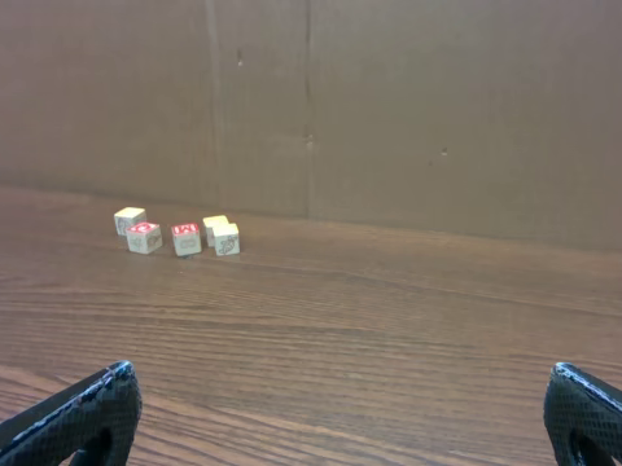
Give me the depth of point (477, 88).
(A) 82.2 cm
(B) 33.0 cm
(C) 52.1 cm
(C)

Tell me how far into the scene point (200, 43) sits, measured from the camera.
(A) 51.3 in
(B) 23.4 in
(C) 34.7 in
(B)

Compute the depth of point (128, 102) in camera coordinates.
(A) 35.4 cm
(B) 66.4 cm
(B)

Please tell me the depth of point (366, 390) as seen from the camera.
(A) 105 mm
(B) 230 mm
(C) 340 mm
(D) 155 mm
(C)

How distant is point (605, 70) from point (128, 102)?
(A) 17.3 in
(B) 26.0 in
(B)

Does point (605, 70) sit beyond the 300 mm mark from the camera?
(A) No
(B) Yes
(B)

